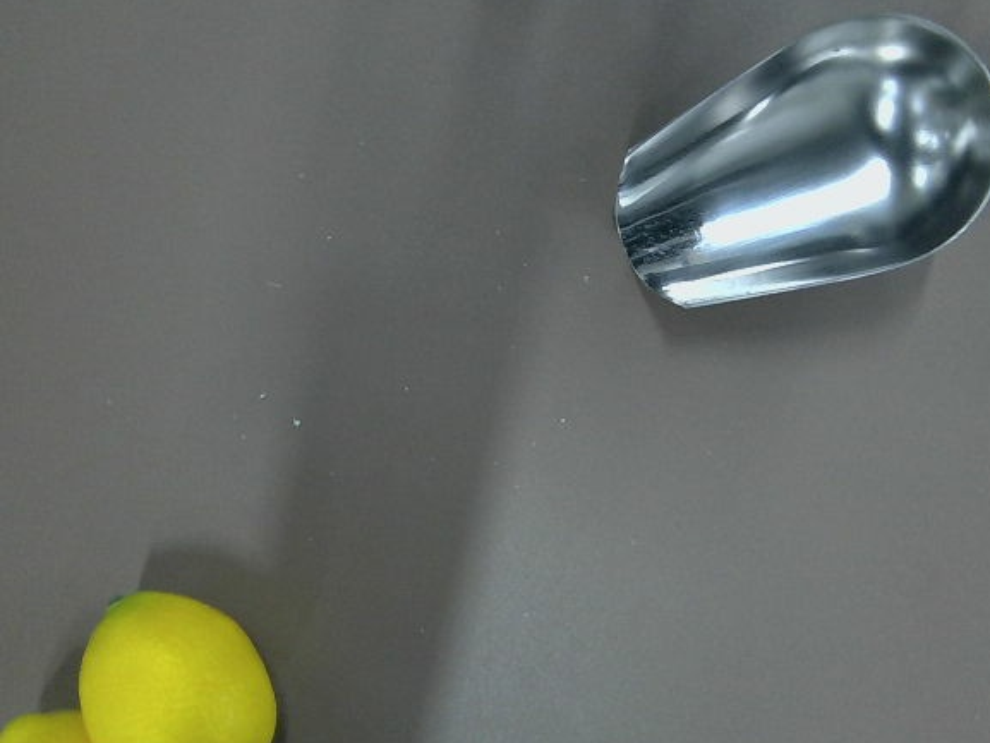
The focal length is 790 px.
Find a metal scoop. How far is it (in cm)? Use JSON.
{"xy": [841, 160], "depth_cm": 31.0}
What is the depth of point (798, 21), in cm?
33.7
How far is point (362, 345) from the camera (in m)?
0.35
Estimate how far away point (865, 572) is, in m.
0.34
